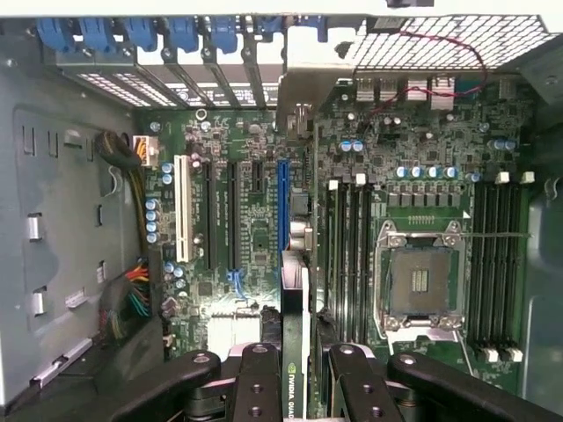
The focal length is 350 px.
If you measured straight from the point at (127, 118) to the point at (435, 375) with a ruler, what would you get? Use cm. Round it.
27 centimetres.
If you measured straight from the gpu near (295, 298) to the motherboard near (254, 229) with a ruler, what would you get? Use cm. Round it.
16 centimetres.
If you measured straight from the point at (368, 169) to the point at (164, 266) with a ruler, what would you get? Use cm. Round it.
19 centimetres.
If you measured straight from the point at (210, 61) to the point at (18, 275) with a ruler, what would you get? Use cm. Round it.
14 centimetres.
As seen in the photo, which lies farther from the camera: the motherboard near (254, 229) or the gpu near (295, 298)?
The motherboard.
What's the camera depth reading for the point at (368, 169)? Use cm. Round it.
29 centimetres.
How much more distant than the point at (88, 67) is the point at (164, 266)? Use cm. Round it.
11 centimetres.
